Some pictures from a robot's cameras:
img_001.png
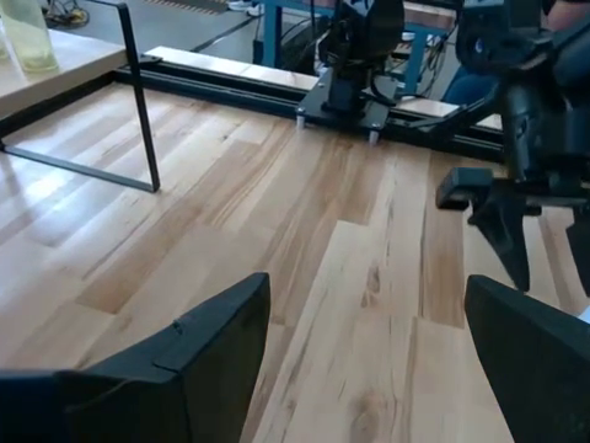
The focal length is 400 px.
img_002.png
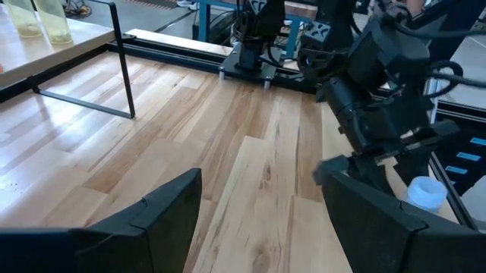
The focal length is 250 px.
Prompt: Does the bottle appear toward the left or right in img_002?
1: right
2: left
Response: 2

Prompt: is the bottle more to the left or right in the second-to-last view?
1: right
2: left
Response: 2

